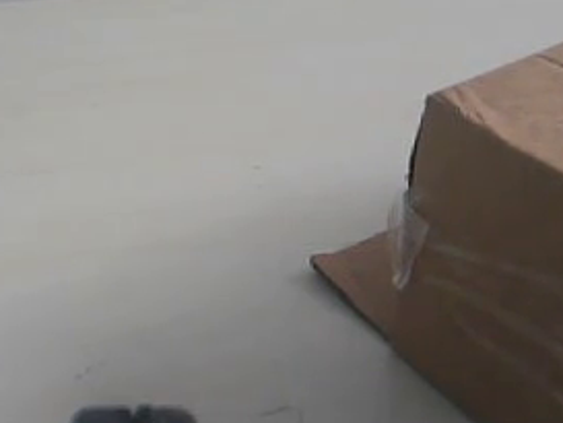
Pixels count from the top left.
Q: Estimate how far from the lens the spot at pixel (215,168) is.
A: about 0.469 m
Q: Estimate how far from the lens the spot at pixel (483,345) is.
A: about 0.323 m
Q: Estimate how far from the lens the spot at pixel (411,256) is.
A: about 0.338 m
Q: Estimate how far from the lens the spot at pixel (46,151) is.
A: about 0.483 m
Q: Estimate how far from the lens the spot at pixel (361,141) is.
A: about 0.490 m
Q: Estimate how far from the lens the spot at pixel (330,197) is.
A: about 0.450 m
